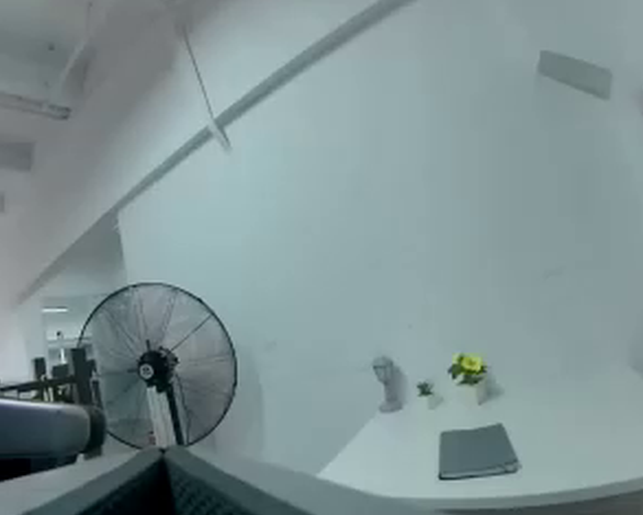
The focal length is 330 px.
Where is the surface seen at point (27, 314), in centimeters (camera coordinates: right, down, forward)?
(-333.6, 68.1, 278.4)

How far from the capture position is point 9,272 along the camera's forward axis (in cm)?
284.5

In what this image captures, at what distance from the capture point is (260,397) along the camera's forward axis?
1.370 metres

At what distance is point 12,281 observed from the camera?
2.793 m

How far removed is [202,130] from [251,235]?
59.5 cm

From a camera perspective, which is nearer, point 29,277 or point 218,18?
point 218,18

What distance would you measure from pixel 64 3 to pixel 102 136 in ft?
3.206

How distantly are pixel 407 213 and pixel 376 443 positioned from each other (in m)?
0.703

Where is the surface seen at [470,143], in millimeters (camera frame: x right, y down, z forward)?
(483, -348, 1087)

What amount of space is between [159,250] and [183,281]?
0.266 metres

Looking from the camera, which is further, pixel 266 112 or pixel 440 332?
pixel 266 112

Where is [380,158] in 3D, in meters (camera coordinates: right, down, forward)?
(0.214, -0.336, 1.206)

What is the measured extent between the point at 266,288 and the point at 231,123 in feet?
2.588

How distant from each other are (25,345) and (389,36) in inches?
175.59

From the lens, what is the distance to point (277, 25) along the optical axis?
52.14 inches

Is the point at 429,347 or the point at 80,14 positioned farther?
the point at 80,14

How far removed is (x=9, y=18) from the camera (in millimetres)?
1252

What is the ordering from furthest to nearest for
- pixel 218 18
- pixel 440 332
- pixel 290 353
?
1. pixel 218 18
2. pixel 290 353
3. pixel 440 332

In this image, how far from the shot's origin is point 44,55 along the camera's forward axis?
66.43 inches

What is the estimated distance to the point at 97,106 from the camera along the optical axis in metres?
1.949

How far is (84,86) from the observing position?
204.8 cm

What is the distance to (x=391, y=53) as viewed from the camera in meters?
1.185

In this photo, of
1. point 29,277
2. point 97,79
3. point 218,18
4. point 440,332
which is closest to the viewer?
point 440,332
